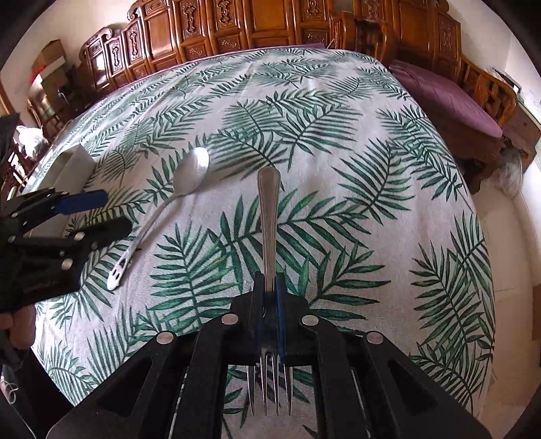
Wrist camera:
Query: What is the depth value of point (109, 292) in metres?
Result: The distance between the camera and point (109, 292) comes out to 0.145 metres.
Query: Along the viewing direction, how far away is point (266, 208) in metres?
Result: Point (266, 208) appears at a camera distance of 0.146 metres.
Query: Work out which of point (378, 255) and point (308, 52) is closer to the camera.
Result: Depth-wise, of point (378, 255) and point (308, 52), the nearer is point (378, 255).
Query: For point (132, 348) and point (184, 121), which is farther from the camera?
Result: Of the two, point (132, 348) and point (184, 121), the farther is point (184, 121).
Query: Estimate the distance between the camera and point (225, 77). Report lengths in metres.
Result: The photo places point (225, 77) at a depth of 0.334 metres.
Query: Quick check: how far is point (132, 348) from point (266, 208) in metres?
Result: The actual distance between point (132, 348) and point (266, 208) is close to 0.157 metres.
